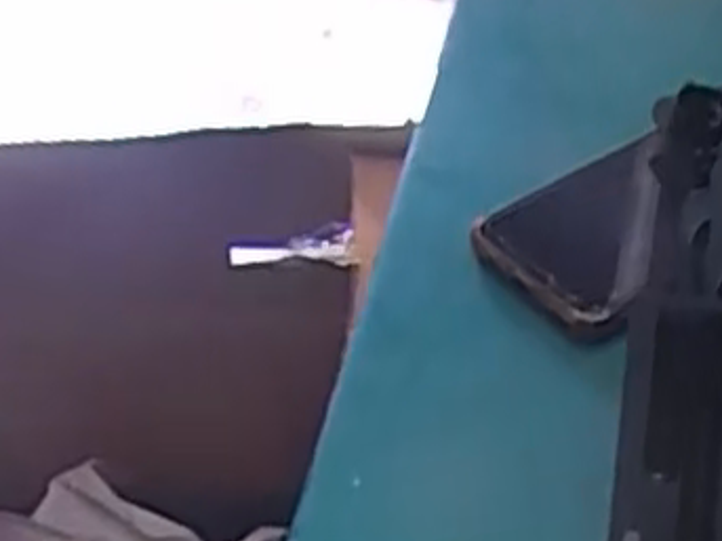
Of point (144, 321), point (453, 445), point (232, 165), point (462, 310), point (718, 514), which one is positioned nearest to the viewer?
point (718, 514)

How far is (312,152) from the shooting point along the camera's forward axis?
2.802 feet

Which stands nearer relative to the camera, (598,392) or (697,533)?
(697,533)

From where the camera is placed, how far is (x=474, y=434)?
486 mm

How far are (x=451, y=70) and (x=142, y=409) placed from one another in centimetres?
41.3

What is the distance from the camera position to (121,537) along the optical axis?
104.5cm

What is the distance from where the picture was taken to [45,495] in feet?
3.479

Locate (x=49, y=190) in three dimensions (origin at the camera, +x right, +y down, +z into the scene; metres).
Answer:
(-0.193, -0.050, 0.911)

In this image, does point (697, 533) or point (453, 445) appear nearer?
point (697, 533)

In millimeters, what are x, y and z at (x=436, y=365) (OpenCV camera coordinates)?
(28, 35, 517)

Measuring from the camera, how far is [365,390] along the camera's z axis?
19.99 inches

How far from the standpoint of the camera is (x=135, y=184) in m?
0.893

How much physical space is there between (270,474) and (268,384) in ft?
0.264

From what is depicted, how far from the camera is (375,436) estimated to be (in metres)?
0.489

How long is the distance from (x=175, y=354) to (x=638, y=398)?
0.602 metres

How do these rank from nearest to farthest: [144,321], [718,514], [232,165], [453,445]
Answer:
[718,514]
[453,445]
[232,165]
[144,321]

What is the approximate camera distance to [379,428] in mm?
492

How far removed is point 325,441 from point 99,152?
1.450 feet

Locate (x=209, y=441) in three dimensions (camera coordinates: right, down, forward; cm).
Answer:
(-10.7, 12.2, 102.1)

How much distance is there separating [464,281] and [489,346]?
0.040m

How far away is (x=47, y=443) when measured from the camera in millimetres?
1037

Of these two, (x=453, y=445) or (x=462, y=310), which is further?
(x=462, y=310)

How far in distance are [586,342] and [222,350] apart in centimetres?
48.9
